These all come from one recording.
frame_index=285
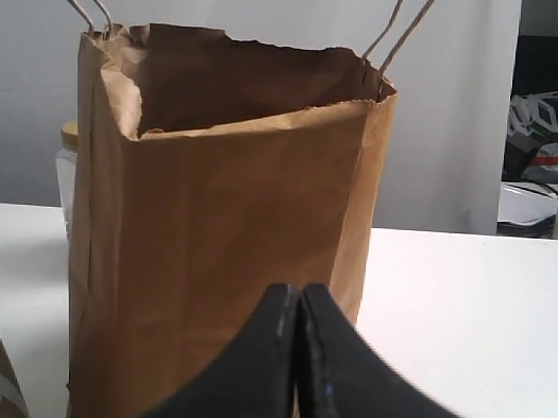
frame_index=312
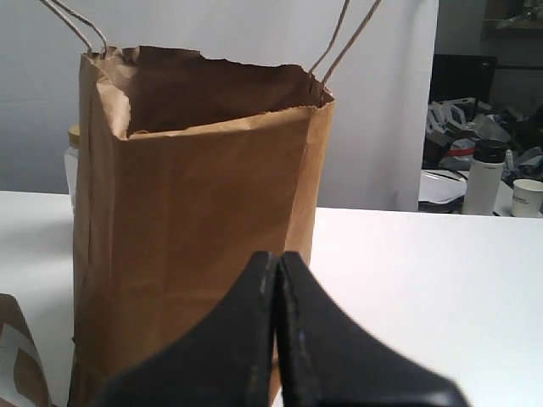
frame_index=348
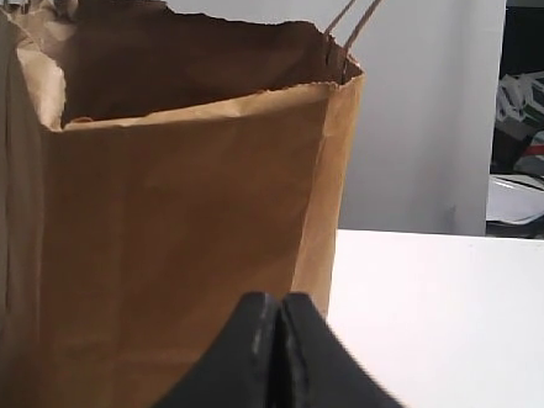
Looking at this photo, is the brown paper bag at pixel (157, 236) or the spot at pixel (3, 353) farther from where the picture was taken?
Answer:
Farther: the spot at pixel (3, 353)
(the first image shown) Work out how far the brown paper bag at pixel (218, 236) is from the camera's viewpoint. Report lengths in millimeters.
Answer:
Its depth is about 250 mm.
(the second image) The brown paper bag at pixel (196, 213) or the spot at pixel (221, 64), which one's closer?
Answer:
That would be the brown paper bag at pixel (196, 213).
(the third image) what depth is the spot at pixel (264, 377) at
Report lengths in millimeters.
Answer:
Approximately 86 mm.
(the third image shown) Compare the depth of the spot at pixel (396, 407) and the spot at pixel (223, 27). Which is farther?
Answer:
the spot at pixel (223, 27)
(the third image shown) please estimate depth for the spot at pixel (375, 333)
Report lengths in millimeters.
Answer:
About 527 mm.
